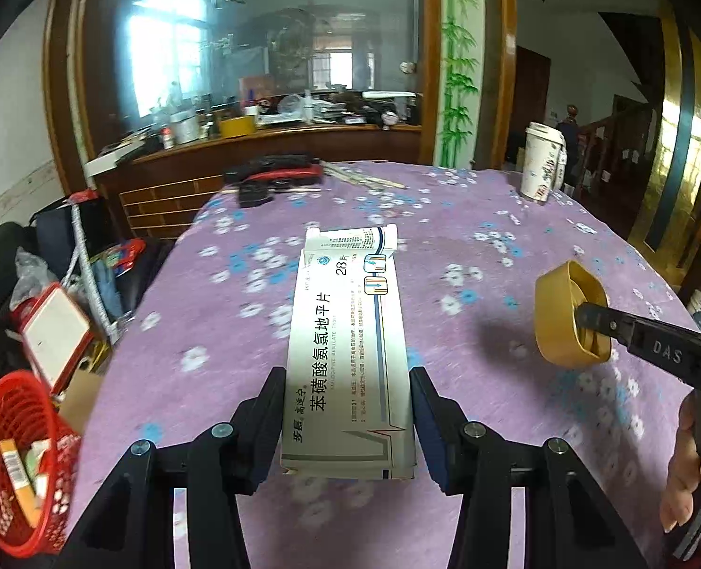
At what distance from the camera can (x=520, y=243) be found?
1.324 ft

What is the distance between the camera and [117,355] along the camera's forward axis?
0.224m

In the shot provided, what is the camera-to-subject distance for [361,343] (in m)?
0.123

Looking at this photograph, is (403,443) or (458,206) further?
(458,206)

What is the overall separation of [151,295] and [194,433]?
0.662 ft

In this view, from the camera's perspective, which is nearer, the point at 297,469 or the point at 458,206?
the point at 297,469

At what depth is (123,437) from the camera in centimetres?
15.8

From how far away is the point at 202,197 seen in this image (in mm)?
818

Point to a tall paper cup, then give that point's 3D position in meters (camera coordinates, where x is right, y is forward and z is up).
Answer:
(542, 162), at (0.423, 0.499, 0.276)

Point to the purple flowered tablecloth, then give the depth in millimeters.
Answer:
[469, 230], 423 millimeters

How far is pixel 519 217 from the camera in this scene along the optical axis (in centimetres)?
48.0

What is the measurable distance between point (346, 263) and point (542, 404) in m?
0.205

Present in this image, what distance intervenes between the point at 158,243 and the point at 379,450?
1.055 m

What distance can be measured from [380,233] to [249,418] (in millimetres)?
110

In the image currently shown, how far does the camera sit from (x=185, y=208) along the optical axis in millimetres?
843

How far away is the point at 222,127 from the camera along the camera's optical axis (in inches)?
27.22

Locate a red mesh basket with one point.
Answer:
[2, 499]

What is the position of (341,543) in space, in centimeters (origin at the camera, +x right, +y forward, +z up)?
(-0.6, 12.3, -15.6)

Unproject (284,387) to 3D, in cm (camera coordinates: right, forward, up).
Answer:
(-2.6, 10.9, -4.1)

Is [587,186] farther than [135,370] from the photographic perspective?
Yes
